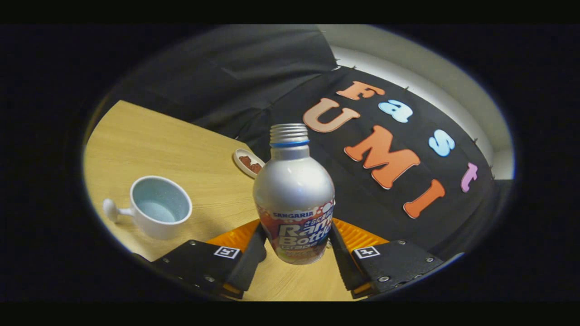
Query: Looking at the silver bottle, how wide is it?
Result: 58 mm
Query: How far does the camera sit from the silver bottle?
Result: 92 mm
